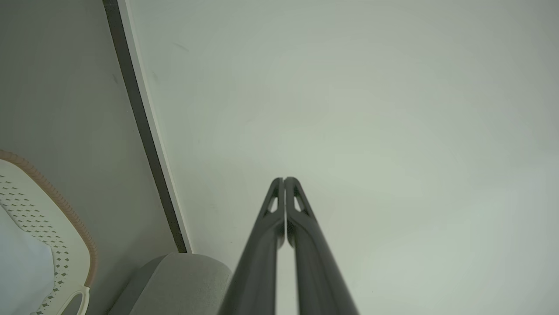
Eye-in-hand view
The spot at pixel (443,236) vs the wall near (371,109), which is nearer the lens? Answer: Should be the wall near (371,109).
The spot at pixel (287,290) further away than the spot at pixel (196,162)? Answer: yes
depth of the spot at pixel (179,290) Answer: The depth is 59.6 cm.
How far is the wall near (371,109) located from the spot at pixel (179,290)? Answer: Roughly 77.2 cm.
